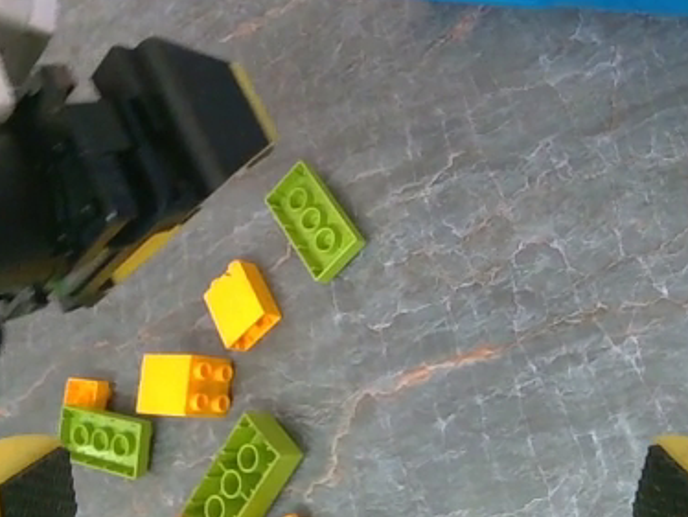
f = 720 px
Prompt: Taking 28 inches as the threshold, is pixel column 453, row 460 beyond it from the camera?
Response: nope

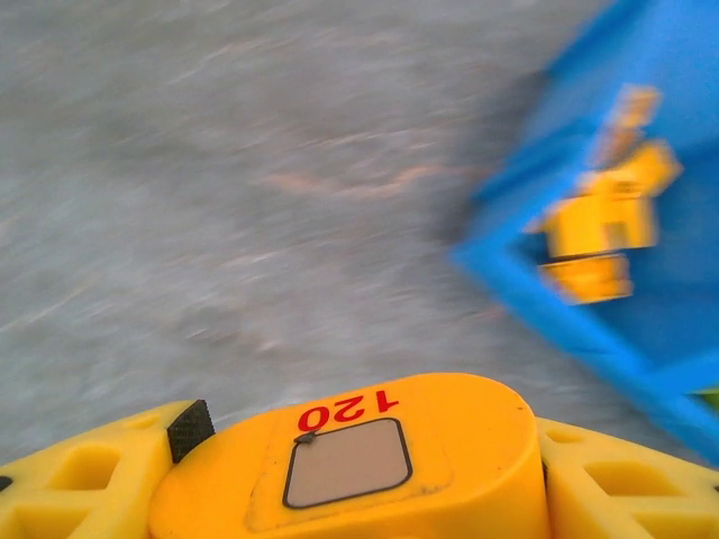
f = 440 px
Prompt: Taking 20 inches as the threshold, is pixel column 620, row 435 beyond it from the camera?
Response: nope

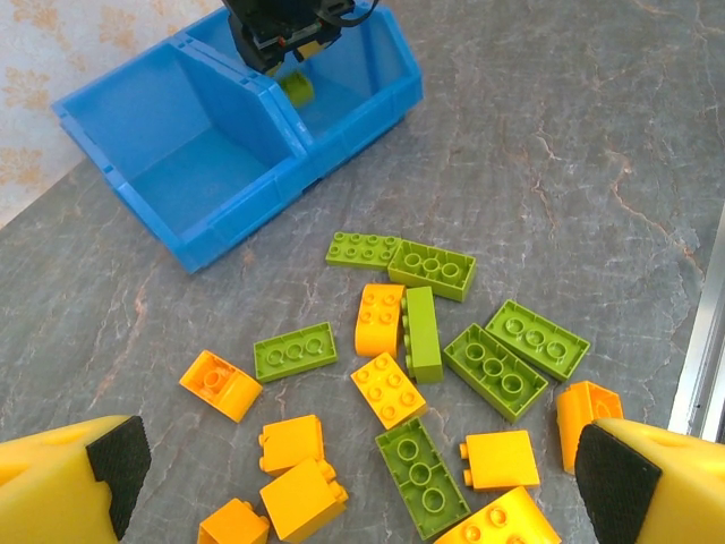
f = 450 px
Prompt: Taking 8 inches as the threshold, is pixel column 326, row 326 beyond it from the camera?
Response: yep

